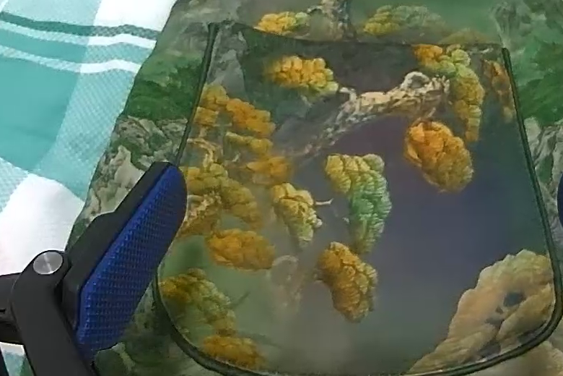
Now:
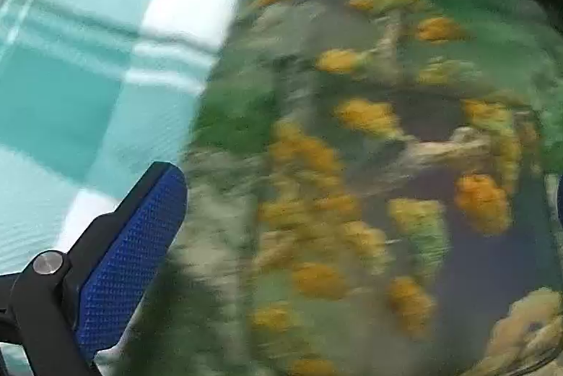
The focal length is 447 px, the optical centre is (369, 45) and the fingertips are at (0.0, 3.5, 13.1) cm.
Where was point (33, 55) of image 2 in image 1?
[0, 61]
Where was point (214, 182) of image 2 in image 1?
[133, 149]
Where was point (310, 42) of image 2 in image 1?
[246, 7]
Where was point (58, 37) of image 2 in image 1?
[22, 43]
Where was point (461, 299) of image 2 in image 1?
[411, 267]
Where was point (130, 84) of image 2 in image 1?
[83, 77]
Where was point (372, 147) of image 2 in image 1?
[309, 104]
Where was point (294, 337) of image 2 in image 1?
[207, 310]
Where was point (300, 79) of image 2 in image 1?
[230, 42]
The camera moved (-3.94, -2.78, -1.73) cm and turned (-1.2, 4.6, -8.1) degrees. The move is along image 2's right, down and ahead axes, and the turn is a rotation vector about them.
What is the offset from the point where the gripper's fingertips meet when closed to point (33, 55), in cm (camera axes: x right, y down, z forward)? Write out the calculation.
In image 1: (0, 61)
Lens distortion: too large to triangulate
Estimated depth ≈ 17.7 cm
Right of the camera ≈ -16.8 cm
Down from the camera ≈ 0.5 cm
From the fingertips = (right, down, depth) - fingertips = (-16.8, 0.5, 17.7) - (0.0, 3.5, 13.1) = (-16.8, -3.0, 4.6) cm
Is that point where the fingertips would close? no
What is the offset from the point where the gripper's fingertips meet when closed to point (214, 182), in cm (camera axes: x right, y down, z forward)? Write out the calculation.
In image 1: (133, 149)
Lens distortion: too large to triangulate
Estimated depth ≈ 14.8 cm
Right of the camera ≈ -5.6 cm
Down from the camera ≈ 4.9 cm
From the fingertips = (right, down, depth) - fingertips = (-5.6, 4.9, 14.8) - (0.0, 3.5, 13.1) = (-5.6, 1.4, 1.7) cm
Is that point where the fingertips would close? no
